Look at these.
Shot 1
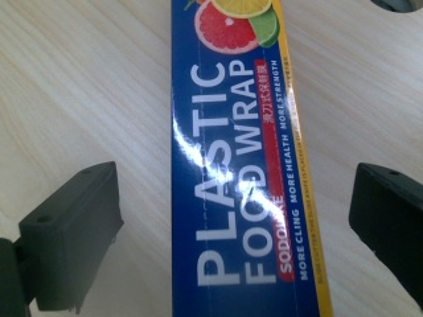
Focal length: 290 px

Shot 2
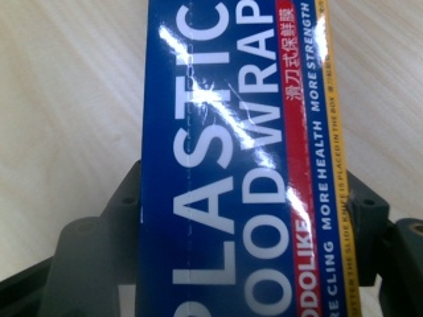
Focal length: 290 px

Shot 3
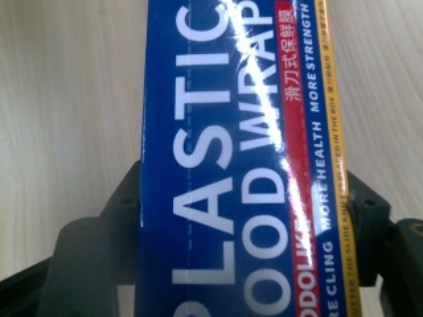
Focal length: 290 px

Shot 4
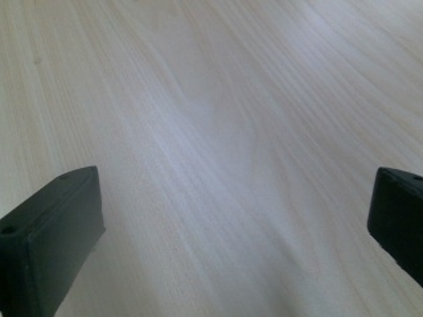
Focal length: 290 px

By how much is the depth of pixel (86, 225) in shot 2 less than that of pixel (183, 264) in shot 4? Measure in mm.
73 millimetres
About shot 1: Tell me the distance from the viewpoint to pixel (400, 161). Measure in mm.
162 millimetres
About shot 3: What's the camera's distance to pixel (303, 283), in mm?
59 millimetres
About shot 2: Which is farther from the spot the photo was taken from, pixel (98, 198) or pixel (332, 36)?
pixel (332, 36)
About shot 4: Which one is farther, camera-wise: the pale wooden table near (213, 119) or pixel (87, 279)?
the pale wooden table near (213, 119)
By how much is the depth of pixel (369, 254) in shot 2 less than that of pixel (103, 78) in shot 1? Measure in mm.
106 millimetres
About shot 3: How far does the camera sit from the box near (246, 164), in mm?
62 millimetres
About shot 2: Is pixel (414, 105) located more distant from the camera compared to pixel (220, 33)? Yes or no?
yes
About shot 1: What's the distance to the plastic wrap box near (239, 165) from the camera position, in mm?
113 millimetres
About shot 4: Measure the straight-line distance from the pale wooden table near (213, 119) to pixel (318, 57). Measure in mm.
97 millimetres
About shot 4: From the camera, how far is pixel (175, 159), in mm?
168 millimetres
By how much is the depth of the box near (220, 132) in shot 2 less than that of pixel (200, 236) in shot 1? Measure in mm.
41 millimetres
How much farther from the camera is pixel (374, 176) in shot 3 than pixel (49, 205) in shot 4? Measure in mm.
113 millimetres
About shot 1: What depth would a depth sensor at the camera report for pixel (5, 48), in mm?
182 millimetres
